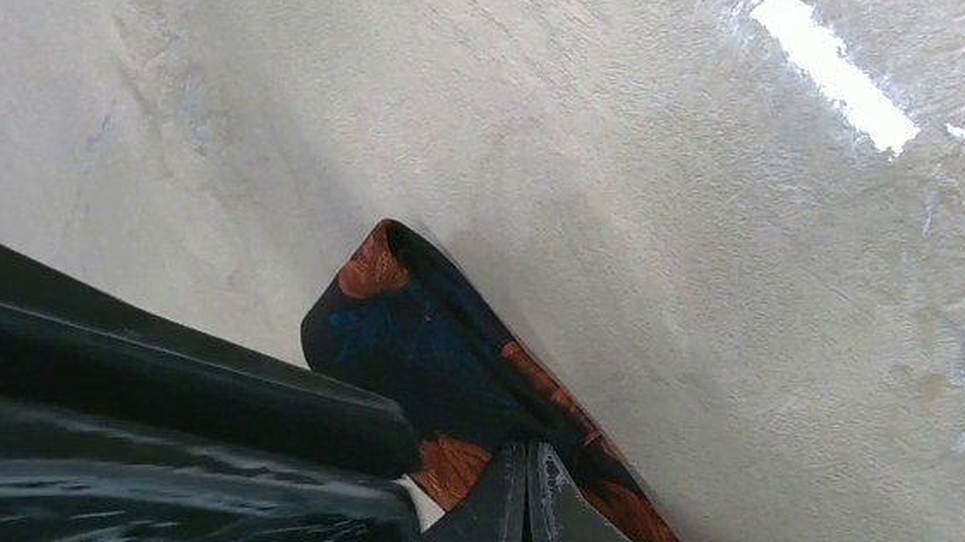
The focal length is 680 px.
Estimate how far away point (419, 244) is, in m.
0.16
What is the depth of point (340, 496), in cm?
8.7
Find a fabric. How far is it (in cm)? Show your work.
Pixel: (404, 330)
Edge pixels: (436, 501), (561, 386)
Size in pixels = sqrt((561 - 436)^2 + (501 - 386)^2) = 170 px
Real size: about 3.9 cm
Distance from the camera = focal length * real size / size in pixels = 680 * 3.9 / 170 = 15.6 cm
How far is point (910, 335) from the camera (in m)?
0.12
